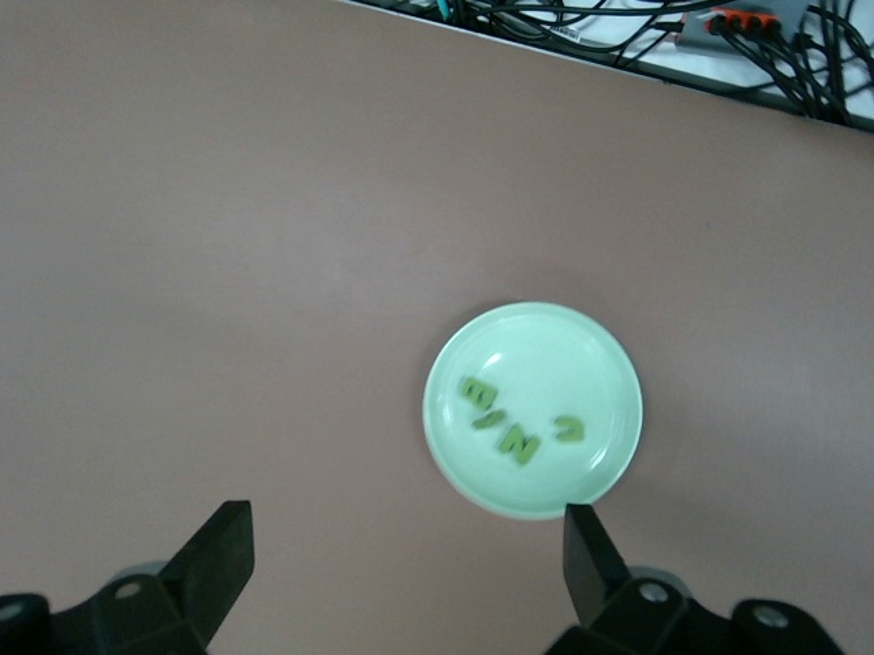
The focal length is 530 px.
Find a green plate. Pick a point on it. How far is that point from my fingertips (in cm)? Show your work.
Where the fingertips would meet: pixel (408, 533), depth ≈ 16.4 cm
Green plate: pixel (533, 405), depth ≈ 50.9 cm
Forward = object depth − fingertip depth = 50.9 − 16.4 = 34.5 cm
Right of the fingertips ≈ 9.9 cm
Down from the fingertips ≈ 0.8 cm
Distance = √(forward² + right² + down²) = √(34.5² + 9.9² + 0.8²) = 35.9 cm
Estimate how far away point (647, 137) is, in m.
0.499
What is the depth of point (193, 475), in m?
0.561
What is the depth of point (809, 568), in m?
0.485
